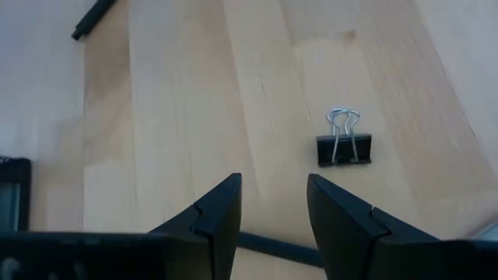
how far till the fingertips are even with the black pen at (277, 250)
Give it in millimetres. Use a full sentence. The forward offset of the black pen at (277, 250) from the gripper's fingertips along the approach axis is 30 mm.
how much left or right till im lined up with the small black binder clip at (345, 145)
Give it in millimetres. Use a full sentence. The side offset from the fingertips to the small black binder clip at (345, 145) works out to 51 mm right.
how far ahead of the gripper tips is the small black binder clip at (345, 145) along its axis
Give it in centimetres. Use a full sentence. The small black binder clip at (345, 145) lies ahead of the gripper tips, along the gripper axis, by 5.7 cm.
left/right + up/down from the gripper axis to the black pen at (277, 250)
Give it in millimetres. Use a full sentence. The alignment correction needed for the black pen at (277, 250) in the gripper frame is 6 mm right and 64 mm down.
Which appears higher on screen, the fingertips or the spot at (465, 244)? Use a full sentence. In the picture, the fingertips appear higher than the spot at (465, 244).
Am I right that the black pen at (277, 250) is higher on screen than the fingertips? No.
